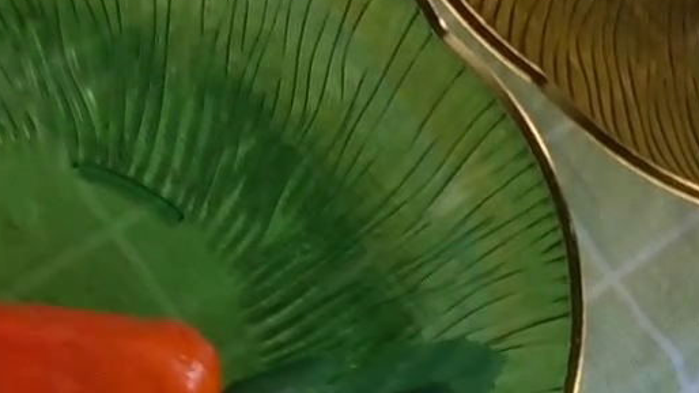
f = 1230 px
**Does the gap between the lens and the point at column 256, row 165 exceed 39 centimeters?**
No.

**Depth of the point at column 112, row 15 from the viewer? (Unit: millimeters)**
298 millimeters.

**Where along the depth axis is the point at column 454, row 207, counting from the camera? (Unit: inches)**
11 inches.

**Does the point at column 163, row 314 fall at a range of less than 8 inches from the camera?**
No.

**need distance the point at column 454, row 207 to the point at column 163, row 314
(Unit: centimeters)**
7 centimeters.

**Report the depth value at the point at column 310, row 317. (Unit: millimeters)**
302 millimeters.

